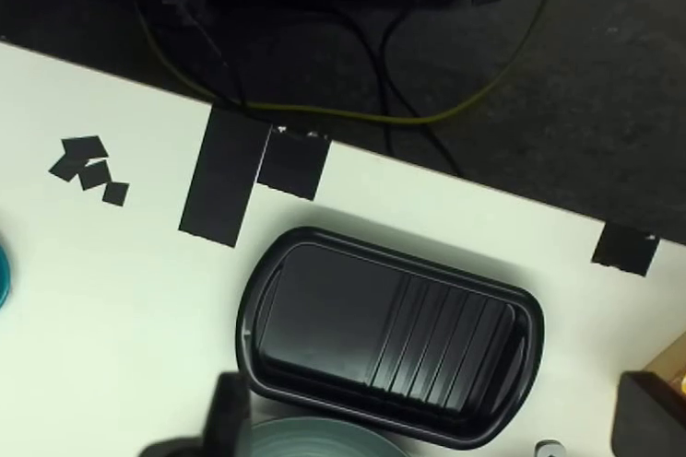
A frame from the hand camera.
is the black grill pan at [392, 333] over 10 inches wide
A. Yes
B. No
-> B
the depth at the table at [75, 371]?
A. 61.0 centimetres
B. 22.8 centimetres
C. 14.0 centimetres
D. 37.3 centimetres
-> A
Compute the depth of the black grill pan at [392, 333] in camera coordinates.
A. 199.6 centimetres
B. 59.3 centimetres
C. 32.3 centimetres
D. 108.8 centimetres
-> B
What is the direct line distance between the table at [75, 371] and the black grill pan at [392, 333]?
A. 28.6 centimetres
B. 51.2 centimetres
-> A
